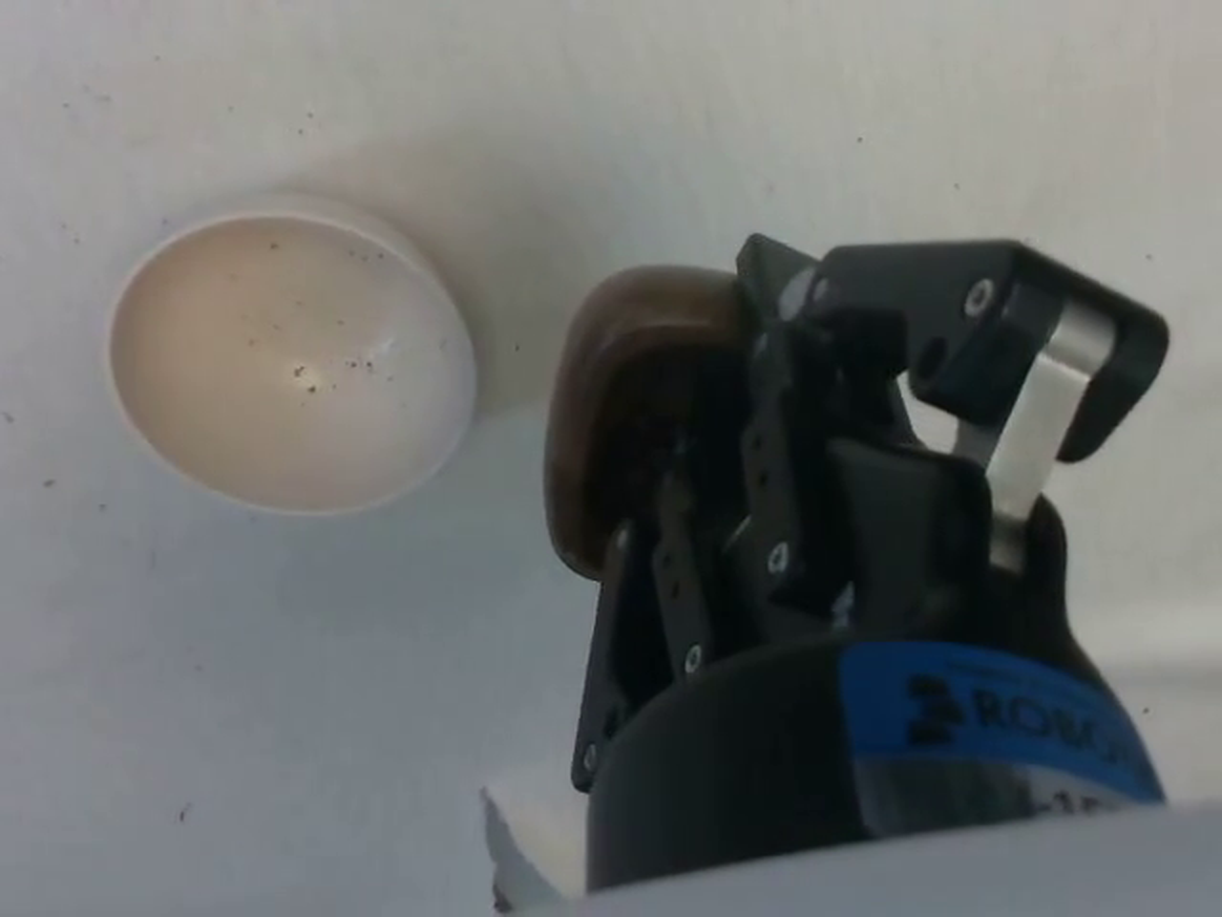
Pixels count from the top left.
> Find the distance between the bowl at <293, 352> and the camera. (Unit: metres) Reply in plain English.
The estimated depth of the bowl at <293, 352> from the camera is 0.438 m.
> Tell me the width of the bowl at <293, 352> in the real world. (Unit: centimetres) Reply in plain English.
The bowl at <293, 352> is roughly 11.8 cm across.
